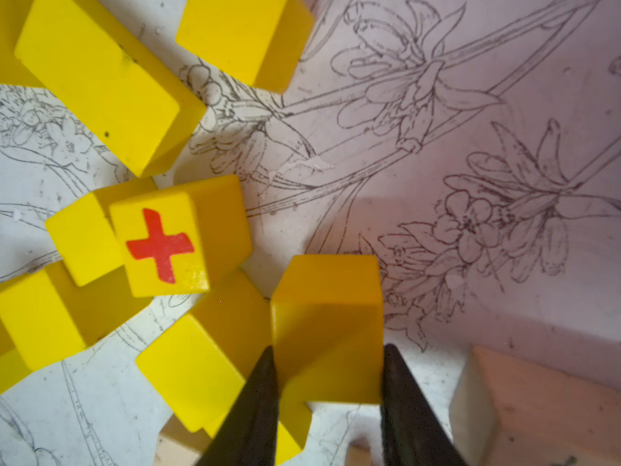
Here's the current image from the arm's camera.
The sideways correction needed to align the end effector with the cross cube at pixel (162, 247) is 5 cm to the left.
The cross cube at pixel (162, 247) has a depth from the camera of 9 cm.
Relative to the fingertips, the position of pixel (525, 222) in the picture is higher.
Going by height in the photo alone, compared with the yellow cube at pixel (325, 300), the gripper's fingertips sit lower.
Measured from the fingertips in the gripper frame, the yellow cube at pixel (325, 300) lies 0 cm to the left, 3 cm up and 0 cm back.
